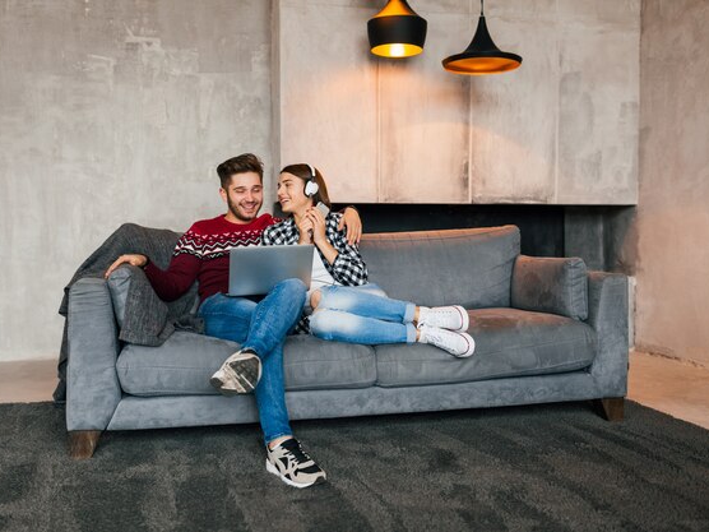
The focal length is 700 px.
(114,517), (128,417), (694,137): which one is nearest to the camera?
(114,517)

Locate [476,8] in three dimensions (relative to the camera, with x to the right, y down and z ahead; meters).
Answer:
(0.76, -1.60, 4.39)

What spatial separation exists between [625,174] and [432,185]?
4.30ft

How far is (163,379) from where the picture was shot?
2413 mm

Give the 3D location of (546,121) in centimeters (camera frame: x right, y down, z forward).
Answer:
(123, -92, 452)

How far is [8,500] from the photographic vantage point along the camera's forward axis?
192 centimetres

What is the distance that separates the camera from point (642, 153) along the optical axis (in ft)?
15.1

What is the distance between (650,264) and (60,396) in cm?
354

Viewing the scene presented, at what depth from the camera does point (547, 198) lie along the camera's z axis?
4.57 metres

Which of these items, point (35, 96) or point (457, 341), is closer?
point (457, 341)

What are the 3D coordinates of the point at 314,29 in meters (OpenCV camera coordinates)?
(-0.24, -1.40, 4.18)

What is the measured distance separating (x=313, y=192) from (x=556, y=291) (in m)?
1.11

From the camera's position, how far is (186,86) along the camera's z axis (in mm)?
4590

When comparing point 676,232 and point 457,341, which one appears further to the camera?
point 676,232

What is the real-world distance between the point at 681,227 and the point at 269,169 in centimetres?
260

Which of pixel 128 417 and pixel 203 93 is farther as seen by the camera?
pixel 203 93

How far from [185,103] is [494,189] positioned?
208 centimetres

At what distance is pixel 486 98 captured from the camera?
4436 mm

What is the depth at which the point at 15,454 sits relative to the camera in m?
2.36

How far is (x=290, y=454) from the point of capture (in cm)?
214

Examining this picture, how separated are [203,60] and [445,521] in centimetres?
367

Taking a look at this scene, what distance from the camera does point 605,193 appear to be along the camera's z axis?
462 centimetres

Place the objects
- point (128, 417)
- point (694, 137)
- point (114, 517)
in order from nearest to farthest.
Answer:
point (114, 517) → point (128, 417) → point (694, 137)
